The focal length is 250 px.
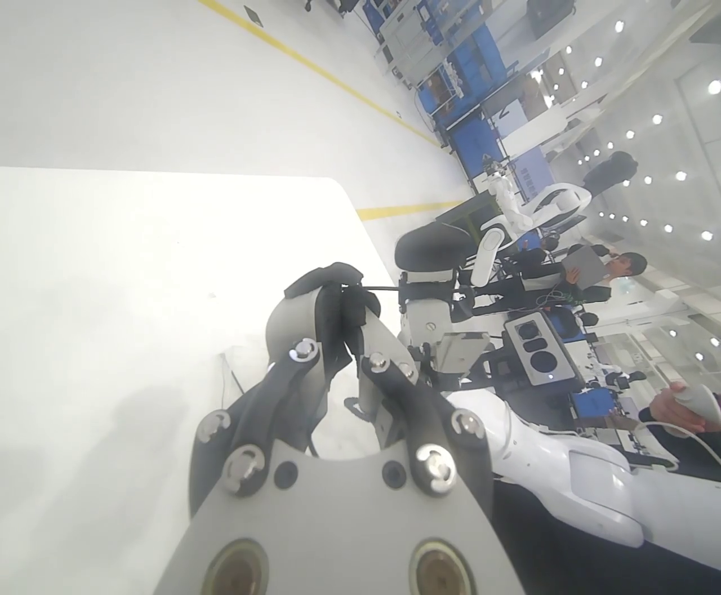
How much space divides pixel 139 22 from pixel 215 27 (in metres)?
0.549

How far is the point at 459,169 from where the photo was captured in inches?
241.35

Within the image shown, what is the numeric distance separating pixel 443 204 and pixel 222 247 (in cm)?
437.8

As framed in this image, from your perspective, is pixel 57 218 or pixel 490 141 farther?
pixel 490 141

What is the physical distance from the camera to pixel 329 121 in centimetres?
222.8

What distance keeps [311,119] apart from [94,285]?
2.259m

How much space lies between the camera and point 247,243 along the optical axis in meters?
0.413

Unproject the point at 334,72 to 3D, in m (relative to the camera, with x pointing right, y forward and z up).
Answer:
(-0.134, 2.678, 2.372)

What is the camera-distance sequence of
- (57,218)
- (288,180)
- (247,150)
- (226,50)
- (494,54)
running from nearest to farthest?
(57,218) → (288,180) → (247,150) → (226,50) → (494,54)

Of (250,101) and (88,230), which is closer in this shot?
(88,230)

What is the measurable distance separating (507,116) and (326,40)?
483.2 cm

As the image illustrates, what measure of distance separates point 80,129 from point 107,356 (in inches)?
43.96

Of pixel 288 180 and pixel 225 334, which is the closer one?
pixel 225 334

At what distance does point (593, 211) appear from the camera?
5.773m

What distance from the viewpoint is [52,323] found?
0.230 metres

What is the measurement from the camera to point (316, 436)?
15.05 inches

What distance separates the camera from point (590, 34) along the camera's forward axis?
185.26 inches

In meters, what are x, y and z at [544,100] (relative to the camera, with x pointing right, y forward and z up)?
(4.246, 5.378, 4.186)

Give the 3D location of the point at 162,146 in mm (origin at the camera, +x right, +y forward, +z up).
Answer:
(-775, 1056, 625)

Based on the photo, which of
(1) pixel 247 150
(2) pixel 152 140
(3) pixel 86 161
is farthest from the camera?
(1) pixel 247 150

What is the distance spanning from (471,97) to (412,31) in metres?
1.857

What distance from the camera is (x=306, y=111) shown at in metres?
1.998

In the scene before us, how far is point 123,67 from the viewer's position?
1.050 meters
